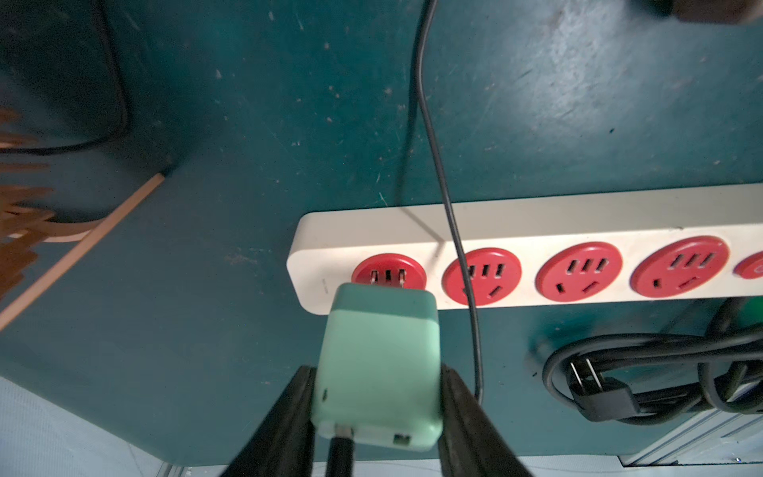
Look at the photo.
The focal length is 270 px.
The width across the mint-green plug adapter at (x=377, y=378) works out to 3.9 centimetres.
